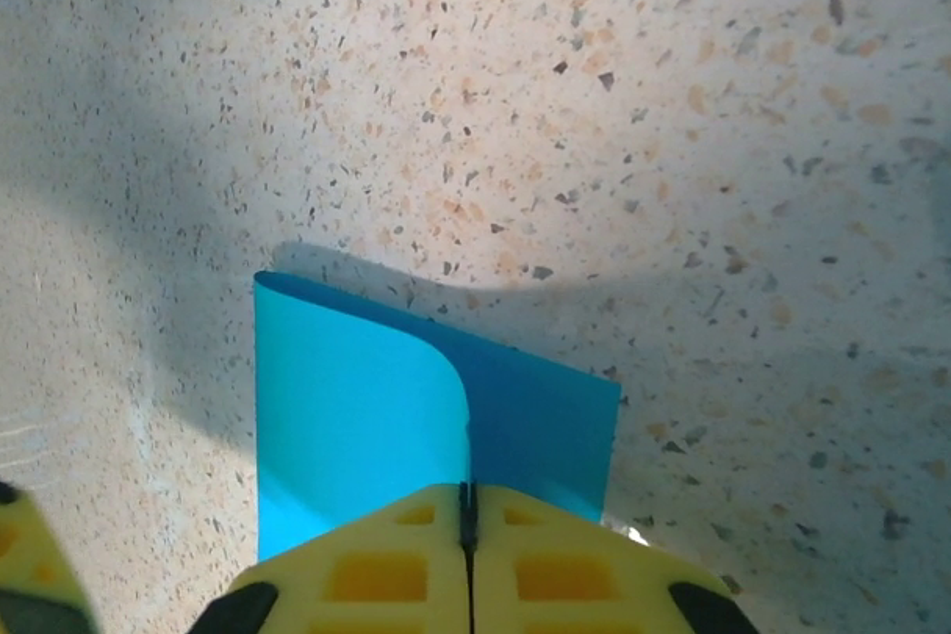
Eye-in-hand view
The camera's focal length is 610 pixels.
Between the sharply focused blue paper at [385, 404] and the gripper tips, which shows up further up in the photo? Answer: the sharply focused blue paper at [385, 404]
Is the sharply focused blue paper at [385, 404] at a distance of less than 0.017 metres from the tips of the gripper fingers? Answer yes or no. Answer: no
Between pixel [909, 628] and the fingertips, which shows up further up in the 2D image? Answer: the fingertips
